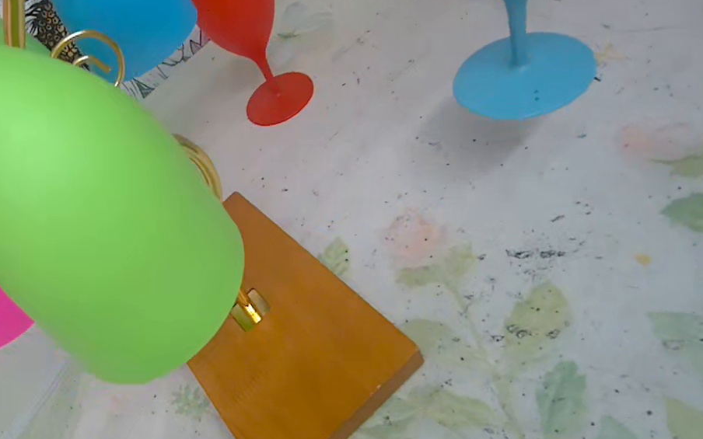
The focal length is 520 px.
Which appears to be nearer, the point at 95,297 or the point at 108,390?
the point at 95,297

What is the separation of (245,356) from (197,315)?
20.0 centimetres

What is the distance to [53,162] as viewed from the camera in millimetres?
127

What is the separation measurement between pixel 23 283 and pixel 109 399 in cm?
29.6

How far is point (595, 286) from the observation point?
14.18 inches

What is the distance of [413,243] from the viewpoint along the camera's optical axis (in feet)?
1.341

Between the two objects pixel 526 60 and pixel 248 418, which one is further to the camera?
pixel 526 60

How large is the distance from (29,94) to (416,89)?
412 mm

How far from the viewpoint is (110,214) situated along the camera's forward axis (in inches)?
5.41

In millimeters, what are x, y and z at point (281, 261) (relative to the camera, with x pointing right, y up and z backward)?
(-56, -30, -403)

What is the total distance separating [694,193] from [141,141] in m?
0.346

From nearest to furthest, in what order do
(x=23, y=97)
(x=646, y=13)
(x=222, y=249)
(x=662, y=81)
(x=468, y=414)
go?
(x=23, y=97) → (x=222, y=249) → (x=468, y=414) → (x=662, y=81) → (x=646, y=13)

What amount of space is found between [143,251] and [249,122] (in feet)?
1.379

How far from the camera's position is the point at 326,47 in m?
0.588

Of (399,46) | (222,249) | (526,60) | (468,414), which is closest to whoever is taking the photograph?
(222,249)

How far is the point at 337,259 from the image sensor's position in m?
0.418

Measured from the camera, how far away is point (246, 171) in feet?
1.668

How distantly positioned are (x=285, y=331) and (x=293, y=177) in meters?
0.160

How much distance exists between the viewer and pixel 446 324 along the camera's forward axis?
366 mm

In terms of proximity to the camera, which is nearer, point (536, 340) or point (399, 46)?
point (536, 340)

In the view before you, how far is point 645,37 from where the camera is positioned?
0.467m

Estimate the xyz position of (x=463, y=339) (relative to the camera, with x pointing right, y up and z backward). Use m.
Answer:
(0.063, -0.070, -0.357)

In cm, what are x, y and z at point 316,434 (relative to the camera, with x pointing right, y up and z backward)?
(-2.3, -12.0, -31.8)
